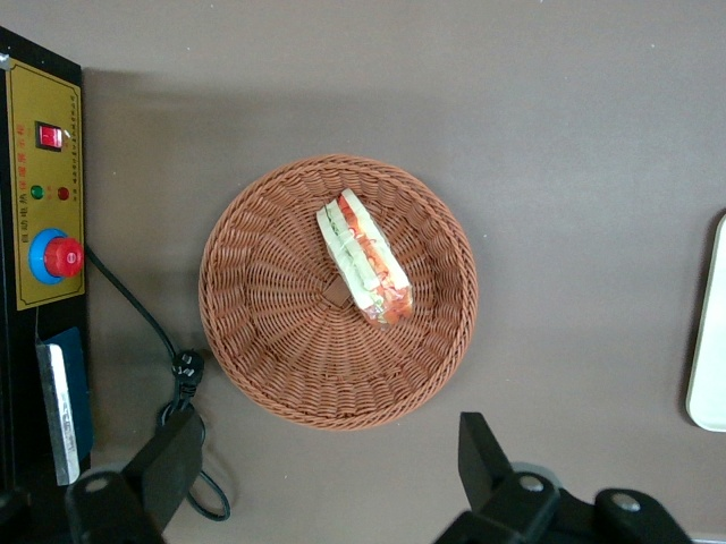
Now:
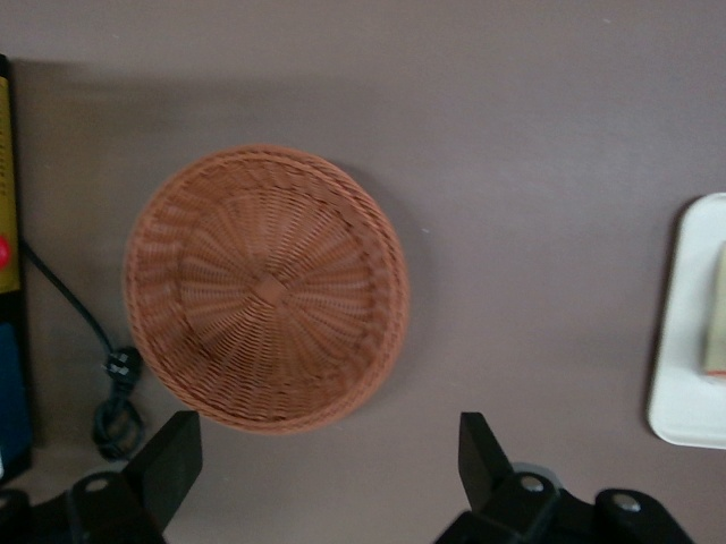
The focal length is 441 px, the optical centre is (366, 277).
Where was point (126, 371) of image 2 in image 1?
[191, 372]
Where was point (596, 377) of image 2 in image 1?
[638, 371]
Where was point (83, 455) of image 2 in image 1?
hidden
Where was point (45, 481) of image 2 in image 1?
hidden
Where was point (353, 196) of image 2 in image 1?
[428, 204]
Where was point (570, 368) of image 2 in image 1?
[615, 363]
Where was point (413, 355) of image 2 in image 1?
[470, 353]
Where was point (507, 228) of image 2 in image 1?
[560, 234]
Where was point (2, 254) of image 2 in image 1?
[78, 259]
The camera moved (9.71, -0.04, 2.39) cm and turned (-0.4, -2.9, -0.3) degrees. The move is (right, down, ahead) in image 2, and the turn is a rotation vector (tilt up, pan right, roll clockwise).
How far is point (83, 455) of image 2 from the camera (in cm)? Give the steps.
Same point in image 1: hidden, so can't triangulate
Estimated depth ~ 55.1 cm
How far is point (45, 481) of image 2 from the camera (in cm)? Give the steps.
Same point in image 1: hidden, so can't triangulate
Estimated depth ~ 56.3 cm
